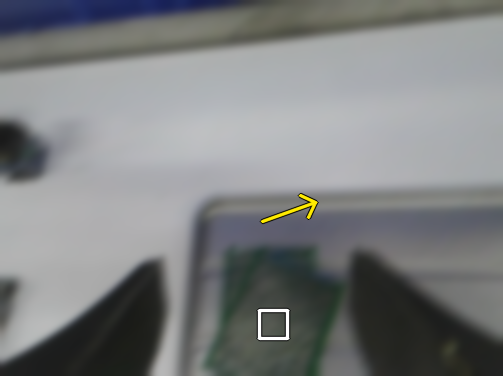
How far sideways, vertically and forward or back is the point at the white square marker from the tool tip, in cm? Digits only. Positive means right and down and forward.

(1.2, 9.7, 9.4)

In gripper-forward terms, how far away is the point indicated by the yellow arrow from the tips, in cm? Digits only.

15.2

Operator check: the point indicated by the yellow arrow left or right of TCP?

right

